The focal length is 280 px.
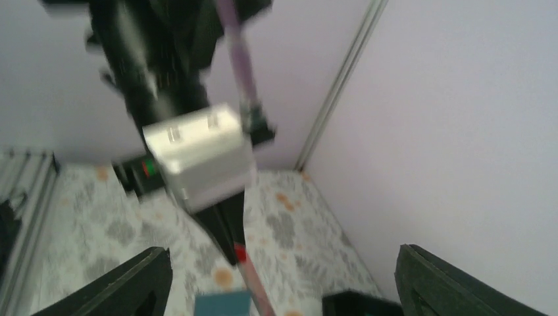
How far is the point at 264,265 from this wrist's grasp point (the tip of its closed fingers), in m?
0.599

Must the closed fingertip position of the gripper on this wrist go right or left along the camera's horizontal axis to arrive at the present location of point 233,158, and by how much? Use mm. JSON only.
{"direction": "left", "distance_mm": 24}

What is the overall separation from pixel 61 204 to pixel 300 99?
652mm

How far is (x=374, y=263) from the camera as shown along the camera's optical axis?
73.6 centimetres

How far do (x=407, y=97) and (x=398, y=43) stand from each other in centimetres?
14.1

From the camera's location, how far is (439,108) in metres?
0.591

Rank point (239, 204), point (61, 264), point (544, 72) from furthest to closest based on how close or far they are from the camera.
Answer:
point (61, 264), point (544, 72), point (239, 204)

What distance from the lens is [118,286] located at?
0.066 m

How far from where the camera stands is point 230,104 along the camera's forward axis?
0.784 metres

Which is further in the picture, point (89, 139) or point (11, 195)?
point (89, 139)

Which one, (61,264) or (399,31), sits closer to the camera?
(61,264)

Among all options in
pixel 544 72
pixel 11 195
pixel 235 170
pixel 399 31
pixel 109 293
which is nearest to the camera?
pixel 109 293

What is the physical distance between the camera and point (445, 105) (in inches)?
22.92

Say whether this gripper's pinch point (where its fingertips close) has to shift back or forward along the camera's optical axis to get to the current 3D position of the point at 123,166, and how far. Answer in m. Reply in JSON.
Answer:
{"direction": "forward", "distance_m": 0.069}

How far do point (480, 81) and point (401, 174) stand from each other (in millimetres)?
250

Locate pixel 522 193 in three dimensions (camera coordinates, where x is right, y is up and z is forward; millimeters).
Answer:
(399, -54, 461)

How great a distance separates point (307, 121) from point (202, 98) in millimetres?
742

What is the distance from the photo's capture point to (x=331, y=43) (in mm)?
770

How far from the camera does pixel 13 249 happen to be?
501mm

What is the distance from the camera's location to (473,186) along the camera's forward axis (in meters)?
0.527

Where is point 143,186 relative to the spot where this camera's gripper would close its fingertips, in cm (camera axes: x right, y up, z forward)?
(-8.2, 1.9, 7.0)

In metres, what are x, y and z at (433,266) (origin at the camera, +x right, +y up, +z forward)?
(0.039, -0.027, 0.071)

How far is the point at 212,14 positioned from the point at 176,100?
0.192 ft

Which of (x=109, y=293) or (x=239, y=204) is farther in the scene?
(x=239, y=204)

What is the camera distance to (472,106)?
534 millimetres

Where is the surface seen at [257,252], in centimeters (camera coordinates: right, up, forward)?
(-5.4, -22.0, 67.7)

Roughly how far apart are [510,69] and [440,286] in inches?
22.88
